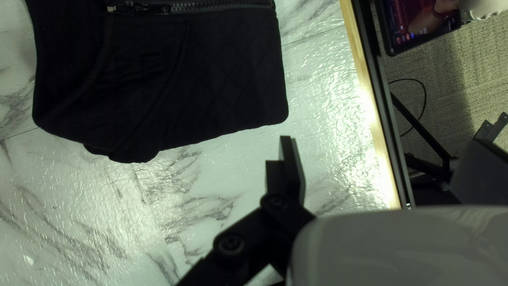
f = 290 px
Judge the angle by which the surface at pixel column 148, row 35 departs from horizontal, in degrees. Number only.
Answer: 8
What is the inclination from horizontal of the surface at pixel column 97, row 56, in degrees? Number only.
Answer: 15
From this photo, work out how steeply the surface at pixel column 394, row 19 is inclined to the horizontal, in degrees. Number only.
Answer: 4
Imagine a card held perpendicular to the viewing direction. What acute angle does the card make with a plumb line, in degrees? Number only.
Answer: 79
